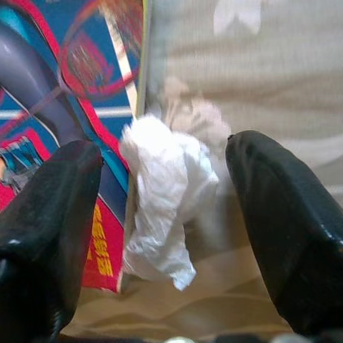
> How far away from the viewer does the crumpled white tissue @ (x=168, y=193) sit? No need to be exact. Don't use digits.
three inches
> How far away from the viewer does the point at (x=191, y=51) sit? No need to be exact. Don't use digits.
four inches
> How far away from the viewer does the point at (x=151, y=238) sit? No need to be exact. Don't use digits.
four inches
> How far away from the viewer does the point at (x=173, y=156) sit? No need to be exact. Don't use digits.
three inches
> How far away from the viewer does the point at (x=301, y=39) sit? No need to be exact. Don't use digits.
four inches
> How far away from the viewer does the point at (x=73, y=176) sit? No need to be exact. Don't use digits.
three inches
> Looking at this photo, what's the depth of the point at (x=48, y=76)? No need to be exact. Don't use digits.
five inches
